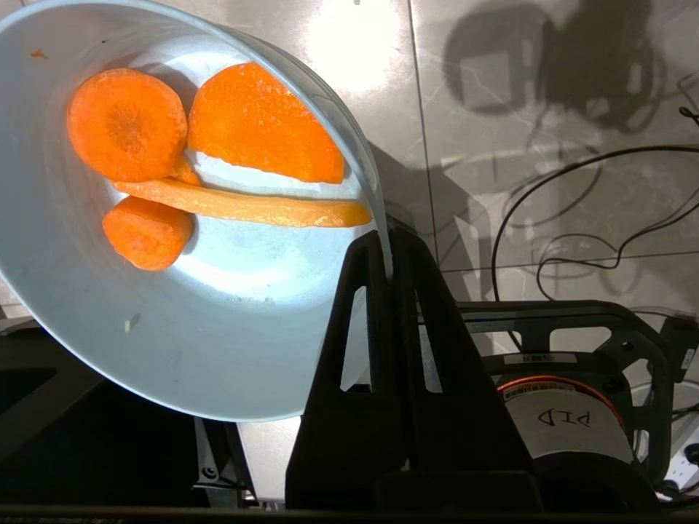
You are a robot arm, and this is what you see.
(1) Camera distance of the spot at (x=691, y=185)?
[A] 239.6 cm
[B] 130.8 cm
[C] 71.5 cm
[D] 39.0 cm
Solution: [C]
(2) between the spot at (x=697, y=360) and the spot at (x=642, y=169) which is further from camera
[A] the spot at (x=642, y=169)
[B] the spot at (x=697, y=360)
Solution: [B]
(3) Give the depth of the spot at (x=603, y=290) relative to the camera.
[A] 39.3 cm
[B] 18.9 cm
[C] 81.8 cm
[D] 170.1 cm
Solution: [C]
(4) From the spot at (x=691, y=185), how far is the spot at (x=697, y=360)?
[A] 34.3 cm
[B] 153.4 cm
[C] 72.5 cm
Solution: [A]
(5) the depth at the spot at (x=448, y=135)?
[A] 36.0 cm
[B] 74.0 cm
Solution: [B]
